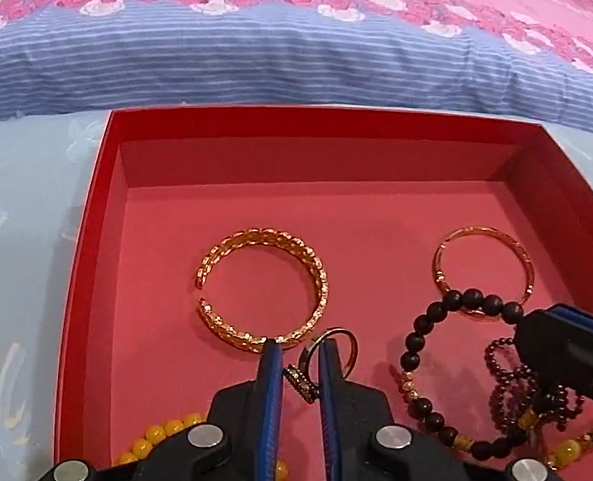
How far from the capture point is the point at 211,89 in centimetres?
31.5

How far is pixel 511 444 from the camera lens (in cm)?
14.9

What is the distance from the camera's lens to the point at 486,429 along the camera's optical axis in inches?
6.26

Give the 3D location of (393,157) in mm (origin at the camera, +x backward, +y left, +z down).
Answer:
(-232, -52, -45)

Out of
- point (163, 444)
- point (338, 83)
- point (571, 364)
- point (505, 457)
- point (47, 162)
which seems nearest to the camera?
point (163, 444)

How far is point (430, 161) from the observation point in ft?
0.785

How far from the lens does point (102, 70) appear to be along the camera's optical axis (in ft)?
0.934

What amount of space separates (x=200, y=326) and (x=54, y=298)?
7.0 centimetres

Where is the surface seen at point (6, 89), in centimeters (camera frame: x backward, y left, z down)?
(-27.2, 22.4, -11.6)

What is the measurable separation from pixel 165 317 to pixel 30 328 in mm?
62

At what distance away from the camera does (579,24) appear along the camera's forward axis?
52.8 cm

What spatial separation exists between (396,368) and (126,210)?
0.482 ft

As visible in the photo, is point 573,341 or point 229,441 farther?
point 573,341

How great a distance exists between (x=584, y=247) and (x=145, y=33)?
1.036ft

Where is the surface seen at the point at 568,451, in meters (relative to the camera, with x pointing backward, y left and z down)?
(-0.146, -0.115, 0.090)

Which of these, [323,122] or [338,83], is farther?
[338,83]

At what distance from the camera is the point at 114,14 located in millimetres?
285

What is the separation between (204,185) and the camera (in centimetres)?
22.4

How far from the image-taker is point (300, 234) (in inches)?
8.38

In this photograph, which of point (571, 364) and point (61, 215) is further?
point (61, 215)

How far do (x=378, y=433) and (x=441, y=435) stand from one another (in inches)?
3.85

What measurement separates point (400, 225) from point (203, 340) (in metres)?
0.117

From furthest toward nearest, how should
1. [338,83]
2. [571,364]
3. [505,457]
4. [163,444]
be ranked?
[338,83] > [505,457] > [571,364] > [163,444]
